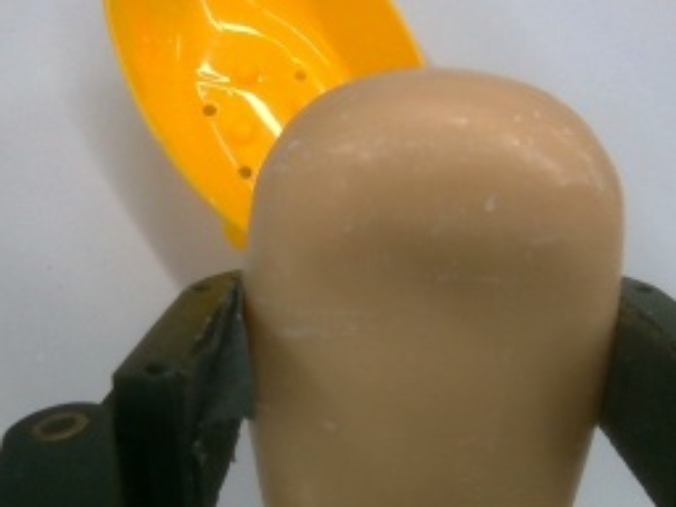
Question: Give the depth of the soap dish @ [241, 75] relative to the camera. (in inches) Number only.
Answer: 7

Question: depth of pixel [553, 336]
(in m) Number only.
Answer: 0.08

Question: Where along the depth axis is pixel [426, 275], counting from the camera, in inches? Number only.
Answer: 3

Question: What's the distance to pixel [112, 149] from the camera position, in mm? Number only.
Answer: 200

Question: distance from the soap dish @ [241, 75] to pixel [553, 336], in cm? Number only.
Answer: 13

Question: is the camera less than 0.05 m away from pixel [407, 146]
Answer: no

